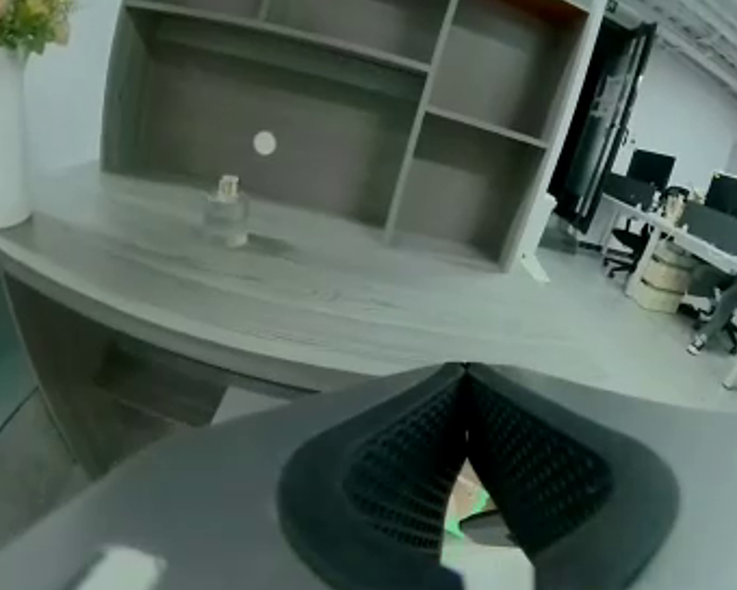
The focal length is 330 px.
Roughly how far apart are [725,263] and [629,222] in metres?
1.596

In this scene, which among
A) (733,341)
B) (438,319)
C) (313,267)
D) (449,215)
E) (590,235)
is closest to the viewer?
(438,319)

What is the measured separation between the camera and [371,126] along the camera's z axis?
1.993 feet

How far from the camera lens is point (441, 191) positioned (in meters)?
0.661

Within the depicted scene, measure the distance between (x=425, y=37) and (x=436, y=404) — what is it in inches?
26.10

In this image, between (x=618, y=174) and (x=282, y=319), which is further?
(x=618, y=174)

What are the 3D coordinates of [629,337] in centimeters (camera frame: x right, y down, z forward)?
(172.7, 39.8, 182.2)

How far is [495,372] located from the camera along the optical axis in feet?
0.336

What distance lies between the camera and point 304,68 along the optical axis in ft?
1.821

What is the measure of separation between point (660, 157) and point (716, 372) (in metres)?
1.988

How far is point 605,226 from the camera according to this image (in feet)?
10.121

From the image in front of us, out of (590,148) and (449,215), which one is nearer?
(449,215)

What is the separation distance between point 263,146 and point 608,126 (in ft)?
10.974

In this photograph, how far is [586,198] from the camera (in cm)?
271.1

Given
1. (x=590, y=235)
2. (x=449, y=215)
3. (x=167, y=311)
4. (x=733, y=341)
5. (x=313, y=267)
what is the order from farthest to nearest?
1. (x=590, y=235)
2. (x=733, y=341)
3. (x=449, y=215)
4. (x=313, y=267)
5. (x=167, y=311)

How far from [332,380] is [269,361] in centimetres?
6.6

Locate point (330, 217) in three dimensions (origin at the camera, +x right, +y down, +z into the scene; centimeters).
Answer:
(-8.3, -15.8, 68.8)

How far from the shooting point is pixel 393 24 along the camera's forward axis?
1.614 ft

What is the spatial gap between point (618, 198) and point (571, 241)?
0.791 meters

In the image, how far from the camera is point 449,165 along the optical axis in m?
0.629

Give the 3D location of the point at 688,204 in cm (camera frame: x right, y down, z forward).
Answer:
(241.8, -54.9, 166.9)

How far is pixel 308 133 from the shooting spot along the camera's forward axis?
2.060 ft

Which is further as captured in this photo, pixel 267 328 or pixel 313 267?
pixel 313 267
